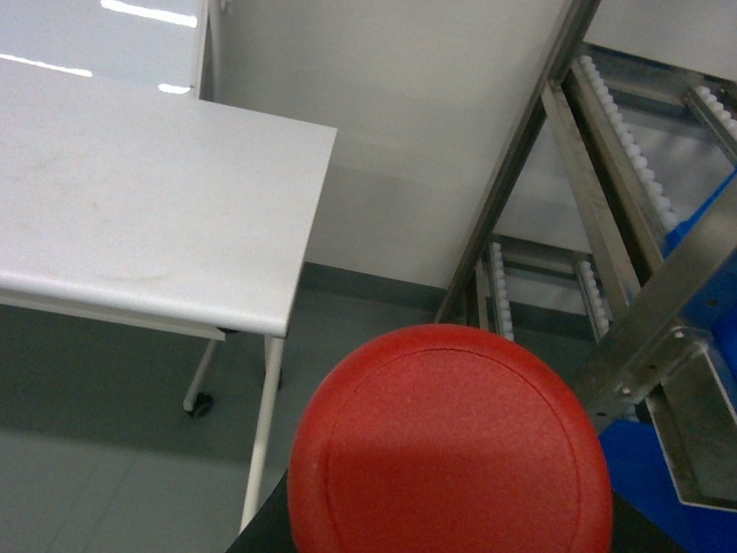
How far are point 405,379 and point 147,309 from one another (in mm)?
445

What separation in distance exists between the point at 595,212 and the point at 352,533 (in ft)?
2.35

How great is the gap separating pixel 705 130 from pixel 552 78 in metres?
0.49

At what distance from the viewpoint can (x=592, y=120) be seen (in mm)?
819

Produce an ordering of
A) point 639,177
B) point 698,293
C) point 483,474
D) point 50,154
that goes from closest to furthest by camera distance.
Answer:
point 483,474, point 698,293, point 50,154, point 639,177

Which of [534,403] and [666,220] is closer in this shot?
[534,403]

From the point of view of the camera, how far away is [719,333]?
18.76 inches

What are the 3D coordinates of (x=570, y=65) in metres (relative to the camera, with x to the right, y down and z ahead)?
(0.384, -0.439, 0.918)

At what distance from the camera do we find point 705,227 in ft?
1.45

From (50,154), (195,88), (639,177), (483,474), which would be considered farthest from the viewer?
(195,88)

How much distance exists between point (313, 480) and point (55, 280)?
50.0 centimetres

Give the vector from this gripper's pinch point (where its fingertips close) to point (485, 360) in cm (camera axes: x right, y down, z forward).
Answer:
(0.5, -1.3, -3.9)

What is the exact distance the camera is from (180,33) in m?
0.78

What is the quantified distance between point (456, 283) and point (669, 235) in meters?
0.70

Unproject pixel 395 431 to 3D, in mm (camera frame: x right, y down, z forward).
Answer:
(2, 21, 65)

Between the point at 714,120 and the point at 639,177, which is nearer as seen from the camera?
the point at 639,177

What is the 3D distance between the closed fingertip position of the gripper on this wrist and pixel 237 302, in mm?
404

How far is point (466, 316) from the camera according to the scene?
125.0 centimetres

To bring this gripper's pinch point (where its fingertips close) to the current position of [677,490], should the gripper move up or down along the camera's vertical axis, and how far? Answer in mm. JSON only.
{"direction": "down", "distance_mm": 185}

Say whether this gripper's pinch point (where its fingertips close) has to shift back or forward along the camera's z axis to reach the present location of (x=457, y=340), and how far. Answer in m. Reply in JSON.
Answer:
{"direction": "back", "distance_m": 0.034}

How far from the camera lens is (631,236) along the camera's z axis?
2.125 ft

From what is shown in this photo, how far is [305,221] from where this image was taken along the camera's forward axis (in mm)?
600

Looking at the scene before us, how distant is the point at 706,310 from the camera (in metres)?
0.46

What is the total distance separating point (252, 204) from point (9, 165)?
28.9 cm

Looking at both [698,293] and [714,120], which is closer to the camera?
[698,293]

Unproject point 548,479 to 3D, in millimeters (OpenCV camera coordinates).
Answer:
(21, 24, 57)

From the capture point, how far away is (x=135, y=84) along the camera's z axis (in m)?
0.79
